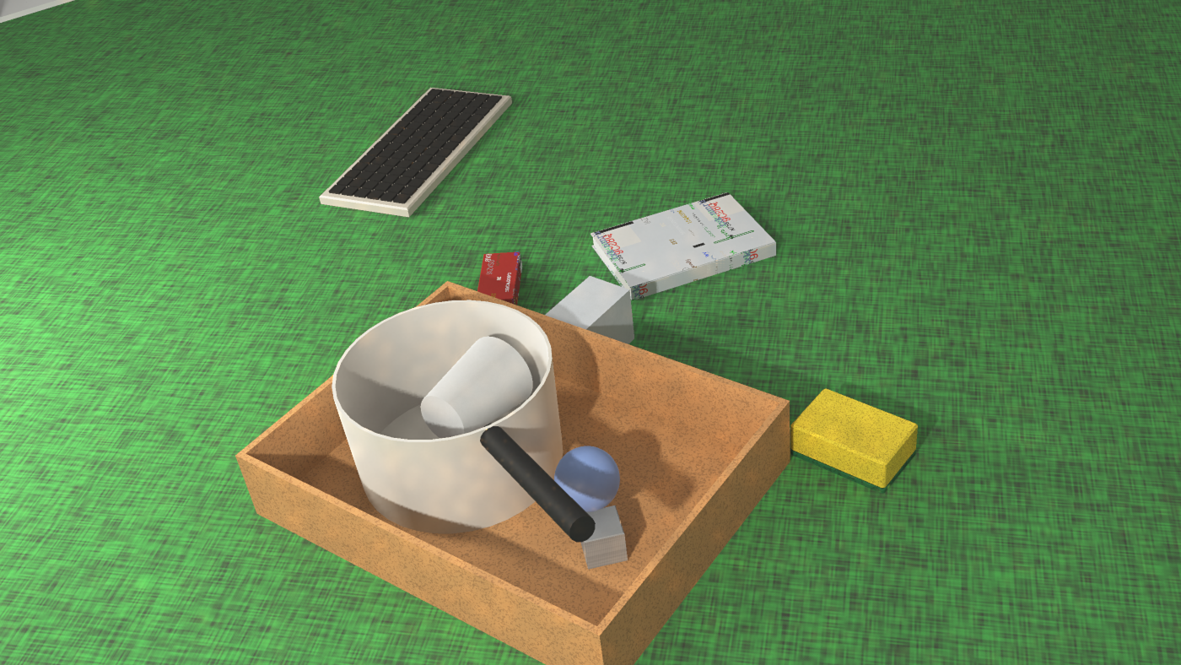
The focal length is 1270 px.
**How much distance separates the camera from the pot?**
1.09 meters.

**Quick check: how far is the cube near (605, 539) from the book near (682, 245)?**
0.47 meters.

**the pot how wide**
0.19 meters.

**For the keyboard and the cube near (605, 539), which is farther from the camera?**
The keyboard.

